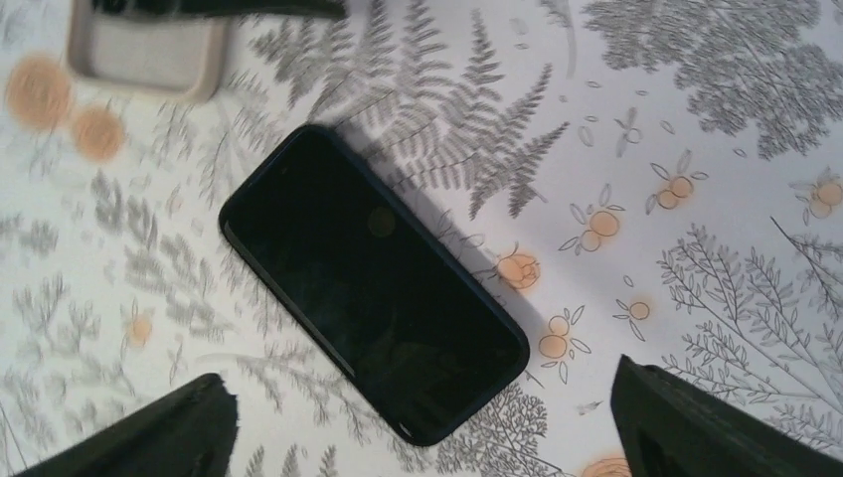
Prompt: For the log: distance between the phone case at column 156, row 59 and the black phone at column 414, row 330? Use a full sentence.
Response: The distance from the phone case at column 156, row 59 to the black phone at column 414, row 330 is 18.9 centimeters.

